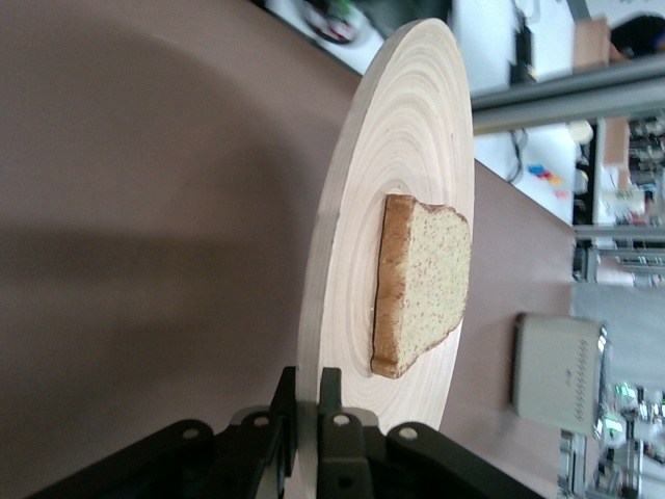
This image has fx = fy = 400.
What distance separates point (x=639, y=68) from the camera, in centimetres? The estimated depth of point (x=639, y=68) from the camera is 39.2 cm.
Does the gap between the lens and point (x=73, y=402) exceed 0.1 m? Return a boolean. True
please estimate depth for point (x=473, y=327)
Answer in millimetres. Looking through the camera, point (x=473, y=327) is about 759 mm away.
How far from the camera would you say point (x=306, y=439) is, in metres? The distance between the lens and point (x=306, y=439) is 0.134 m.
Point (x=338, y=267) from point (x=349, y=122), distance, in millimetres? The real-world distance between point (x=338, y=267) and point (x=349, y=122) is approximately 73 mm.
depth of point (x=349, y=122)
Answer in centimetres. The camera sees point (x=349, y=122) at a depth of 15.9 cm.
